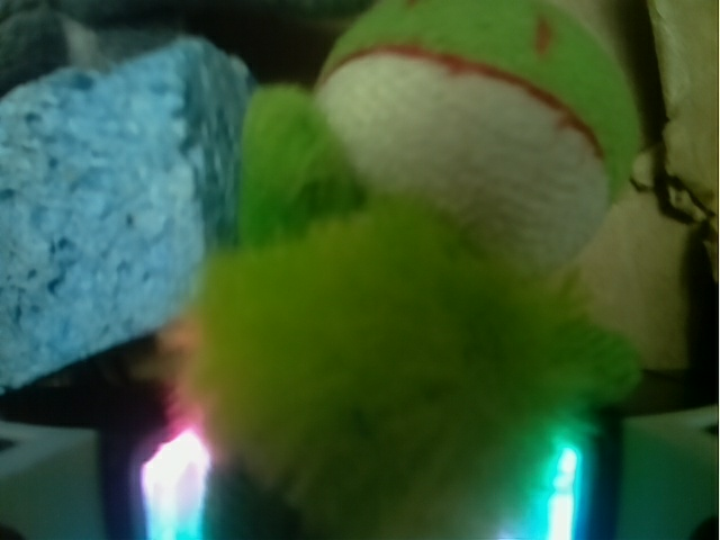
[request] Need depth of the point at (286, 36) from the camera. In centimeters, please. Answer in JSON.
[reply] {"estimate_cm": 6.3}
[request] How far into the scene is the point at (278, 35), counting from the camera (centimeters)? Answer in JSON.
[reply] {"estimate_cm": 6.3}
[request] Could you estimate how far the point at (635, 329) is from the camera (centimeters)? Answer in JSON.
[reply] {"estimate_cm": 6.1}
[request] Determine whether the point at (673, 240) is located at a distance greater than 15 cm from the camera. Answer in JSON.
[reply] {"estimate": false}
